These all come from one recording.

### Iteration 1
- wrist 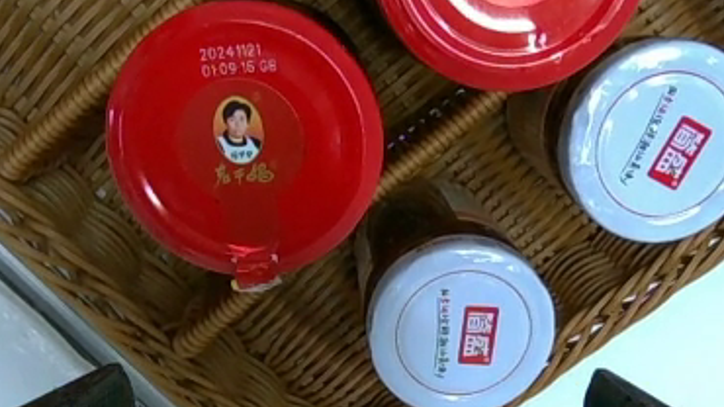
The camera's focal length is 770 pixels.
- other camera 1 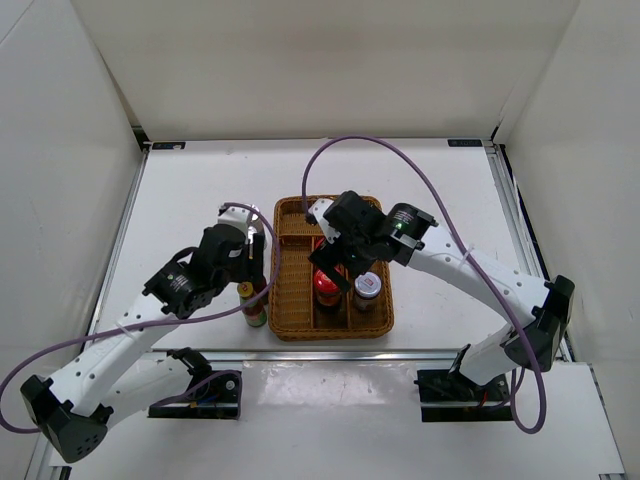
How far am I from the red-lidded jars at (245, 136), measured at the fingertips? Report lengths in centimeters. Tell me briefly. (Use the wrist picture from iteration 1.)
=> Something like 6.8 centimeters.

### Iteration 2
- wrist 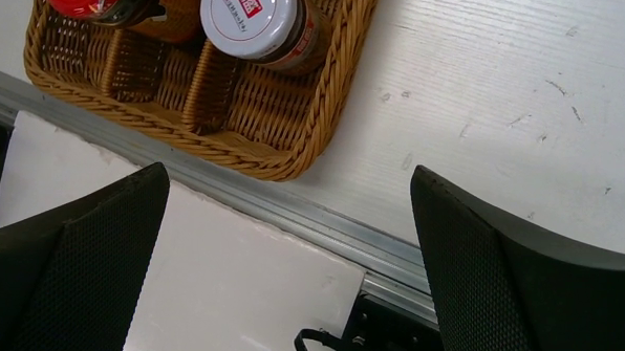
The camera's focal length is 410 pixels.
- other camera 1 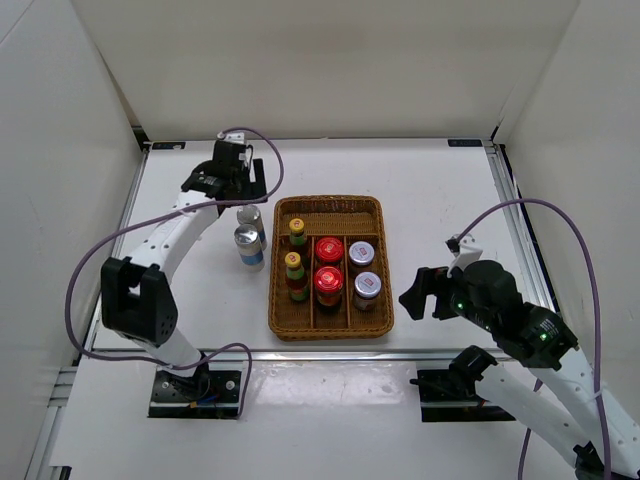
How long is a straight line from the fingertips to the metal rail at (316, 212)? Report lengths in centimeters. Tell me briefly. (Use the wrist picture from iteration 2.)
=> Close to 19.7 centimeters.
